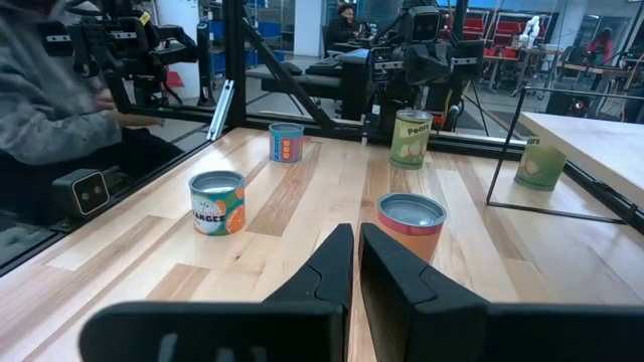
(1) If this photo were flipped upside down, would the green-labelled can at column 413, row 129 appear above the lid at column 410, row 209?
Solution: no
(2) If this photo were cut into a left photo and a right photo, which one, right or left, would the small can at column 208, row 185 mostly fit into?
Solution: left
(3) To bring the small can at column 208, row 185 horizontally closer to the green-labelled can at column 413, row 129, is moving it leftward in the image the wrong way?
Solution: yes
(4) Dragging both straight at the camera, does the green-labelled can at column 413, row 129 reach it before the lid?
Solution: no
